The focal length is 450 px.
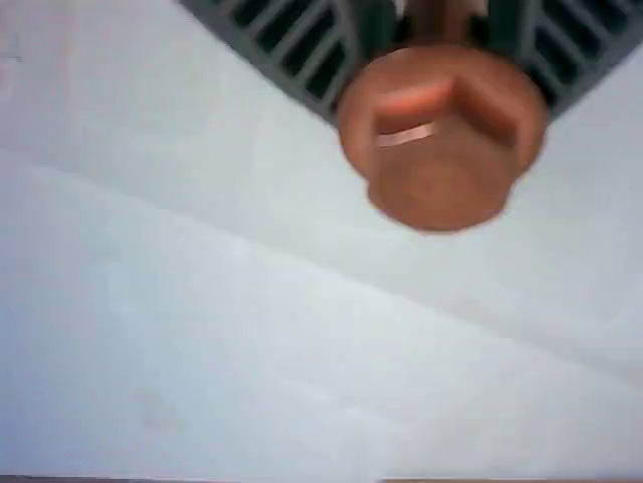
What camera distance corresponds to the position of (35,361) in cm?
25.1

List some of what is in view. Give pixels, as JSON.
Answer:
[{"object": "copper bolt", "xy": [443, 141]}]

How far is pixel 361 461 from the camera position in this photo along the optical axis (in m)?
0.265

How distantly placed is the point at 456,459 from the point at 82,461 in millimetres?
211

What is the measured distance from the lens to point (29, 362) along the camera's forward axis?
9.86 inches

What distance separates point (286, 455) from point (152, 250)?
0.474 feet

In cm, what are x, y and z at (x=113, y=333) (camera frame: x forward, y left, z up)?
(26.2, 12.0, -5.3)

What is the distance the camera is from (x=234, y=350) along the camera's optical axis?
0.270m

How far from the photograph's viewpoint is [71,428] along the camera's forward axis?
0.245 metres

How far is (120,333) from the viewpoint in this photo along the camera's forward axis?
0.862 ft

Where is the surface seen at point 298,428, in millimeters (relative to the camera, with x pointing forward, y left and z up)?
(265, 13, -108)

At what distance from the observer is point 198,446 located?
25.3 cm

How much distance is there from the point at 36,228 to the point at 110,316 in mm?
69

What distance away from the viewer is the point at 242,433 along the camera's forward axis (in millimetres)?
259

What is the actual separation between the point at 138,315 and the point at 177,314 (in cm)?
2.2
